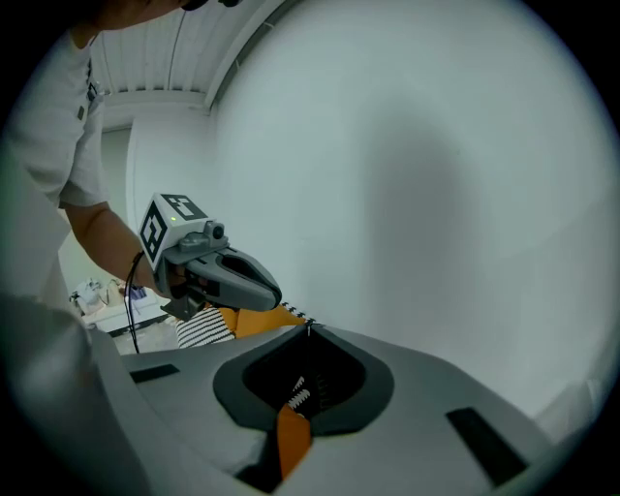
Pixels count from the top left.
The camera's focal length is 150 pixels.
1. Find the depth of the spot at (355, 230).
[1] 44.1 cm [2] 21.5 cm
1
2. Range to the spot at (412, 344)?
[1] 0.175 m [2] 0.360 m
2
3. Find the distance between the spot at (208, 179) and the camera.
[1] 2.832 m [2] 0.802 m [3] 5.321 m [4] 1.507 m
4
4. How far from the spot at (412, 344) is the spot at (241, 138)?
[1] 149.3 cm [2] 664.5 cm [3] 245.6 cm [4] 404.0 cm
1
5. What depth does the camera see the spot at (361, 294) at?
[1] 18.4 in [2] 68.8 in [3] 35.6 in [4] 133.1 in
1
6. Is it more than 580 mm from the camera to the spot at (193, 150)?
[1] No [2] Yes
2
